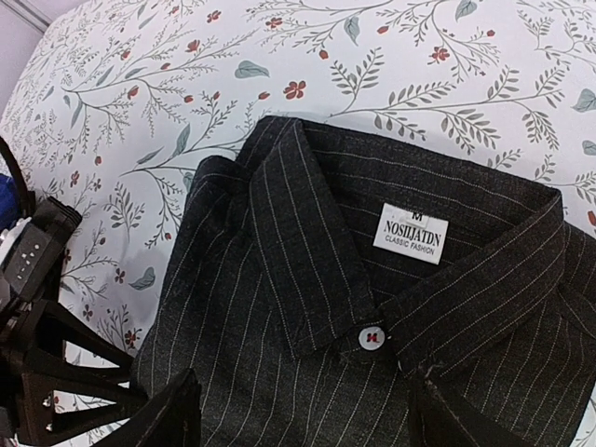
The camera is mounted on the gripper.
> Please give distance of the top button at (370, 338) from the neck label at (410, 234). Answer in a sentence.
Going straight from the top button to the neck label covers 5.1cm.
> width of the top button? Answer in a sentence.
The real width of the top button is roughly 1.1cm.
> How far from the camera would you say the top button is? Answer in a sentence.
In camera coordinates, the top button has a depth of 12.8cm.
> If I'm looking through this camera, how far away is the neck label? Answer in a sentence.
The z-distance from the camera to the neck label is 14.1cm.
